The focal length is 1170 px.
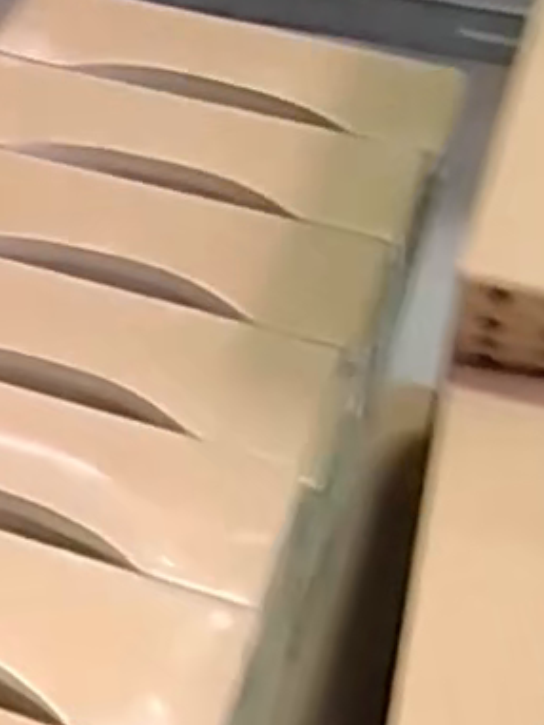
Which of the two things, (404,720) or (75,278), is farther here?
(75,278)

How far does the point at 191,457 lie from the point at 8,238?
12.1 cm

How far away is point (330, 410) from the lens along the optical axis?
398 millimetres

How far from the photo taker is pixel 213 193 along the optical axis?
45.8cm

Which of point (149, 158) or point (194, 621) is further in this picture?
point (149, 158)

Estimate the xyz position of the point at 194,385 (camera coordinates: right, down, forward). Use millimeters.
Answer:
(-26, 8, 395)

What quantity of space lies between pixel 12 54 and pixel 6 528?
9.25 inches

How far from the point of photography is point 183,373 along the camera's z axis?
397 millimetres

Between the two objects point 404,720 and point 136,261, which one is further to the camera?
point 136,261

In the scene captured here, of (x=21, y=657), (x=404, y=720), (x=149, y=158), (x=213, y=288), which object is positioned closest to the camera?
(x=404, y=720)

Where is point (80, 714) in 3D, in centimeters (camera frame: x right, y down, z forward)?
(-5.4, 9.9, 32.0)

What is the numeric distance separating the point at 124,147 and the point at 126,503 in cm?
16.7

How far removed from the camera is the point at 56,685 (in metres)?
0.325

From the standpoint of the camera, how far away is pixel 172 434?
1.249 ft

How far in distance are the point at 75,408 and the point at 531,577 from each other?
15.9cm

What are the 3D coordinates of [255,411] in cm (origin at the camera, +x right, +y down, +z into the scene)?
(-0.6, 1.7, 38.8)

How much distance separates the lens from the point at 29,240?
1.426 ft

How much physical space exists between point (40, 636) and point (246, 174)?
0.208 meters

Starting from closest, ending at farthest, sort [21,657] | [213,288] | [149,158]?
[21,657] → [213,288] → [149,158]

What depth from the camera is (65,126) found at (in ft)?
1.555

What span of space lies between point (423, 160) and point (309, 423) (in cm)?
13.3

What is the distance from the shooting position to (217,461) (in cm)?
37.4

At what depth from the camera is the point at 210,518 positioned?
14.18 inches
